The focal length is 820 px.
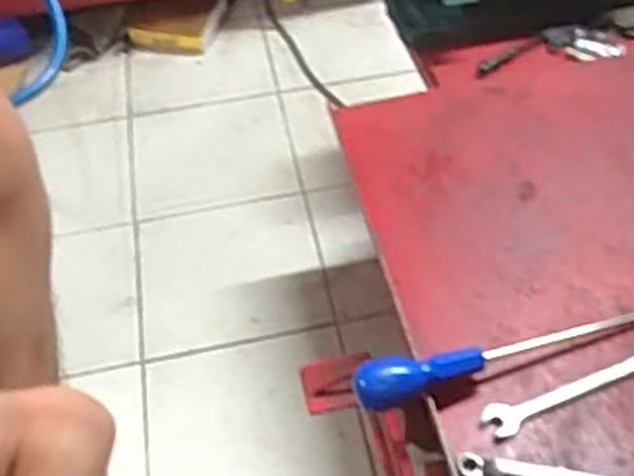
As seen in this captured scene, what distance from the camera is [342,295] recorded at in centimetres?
88.3

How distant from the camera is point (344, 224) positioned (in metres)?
0.94

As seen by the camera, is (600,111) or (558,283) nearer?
(558,283)

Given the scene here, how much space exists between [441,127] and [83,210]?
18.34 inches

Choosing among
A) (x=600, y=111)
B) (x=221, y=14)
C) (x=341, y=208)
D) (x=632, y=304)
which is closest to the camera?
(x=632, y=304)

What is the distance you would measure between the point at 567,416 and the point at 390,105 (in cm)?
36.1

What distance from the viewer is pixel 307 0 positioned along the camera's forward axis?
1.21 m

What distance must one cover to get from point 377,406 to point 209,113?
0.62m

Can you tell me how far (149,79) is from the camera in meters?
1.15

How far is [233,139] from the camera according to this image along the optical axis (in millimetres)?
1047

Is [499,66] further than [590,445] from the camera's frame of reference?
Yes

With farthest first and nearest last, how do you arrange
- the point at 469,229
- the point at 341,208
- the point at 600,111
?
the point at 341,208 → the point at 600,111 → the point at 469,229

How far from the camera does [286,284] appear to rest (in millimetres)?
901

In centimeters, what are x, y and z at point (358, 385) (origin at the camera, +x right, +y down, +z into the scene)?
(2.9, 10.2, 57.0)

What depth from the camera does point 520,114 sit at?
0.76 m

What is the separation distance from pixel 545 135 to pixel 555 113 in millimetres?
38

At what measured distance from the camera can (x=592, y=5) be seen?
33.28 inches

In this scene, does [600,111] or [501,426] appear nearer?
[501,426]

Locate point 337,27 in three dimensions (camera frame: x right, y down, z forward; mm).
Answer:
(31, -311, 1209)

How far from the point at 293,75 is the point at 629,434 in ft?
2.37

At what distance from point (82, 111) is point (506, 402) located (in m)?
0.76

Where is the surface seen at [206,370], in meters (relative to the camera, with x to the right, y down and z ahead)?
(-0.110, 0.133, 0.840)

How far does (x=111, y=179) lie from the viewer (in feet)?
3.38
